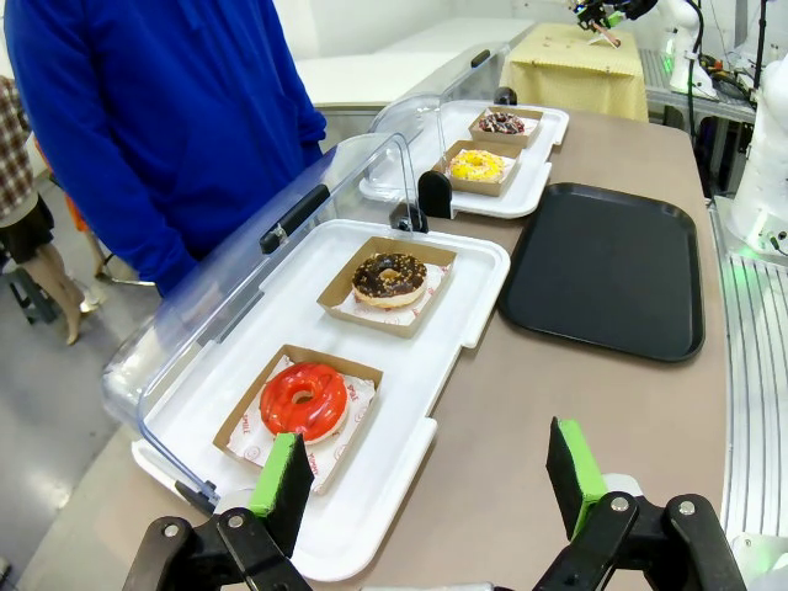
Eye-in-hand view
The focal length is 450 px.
1. I'm wondering whether the chocolate donut @ (389, 280) is less wide than 5.4 centimetres. Reply YES or NO.
NO
2. How far is the red donut @ (304, 399) from me, looking through this camera (cm)? Roughly is fine. Say it as you would aloud.
Forty-four centimetres
3. Hey, which is nearer the camera, the black tray or the yellow-iced donut @ (472, 165)?
The black tray
4. Length of the straight line joining the yellow-iced donut @ (472, 165) and the chocolate donut @ (389, 280) (cm)? Roughly is fine. Say it as you would aloud.
Thirty-one centimetres
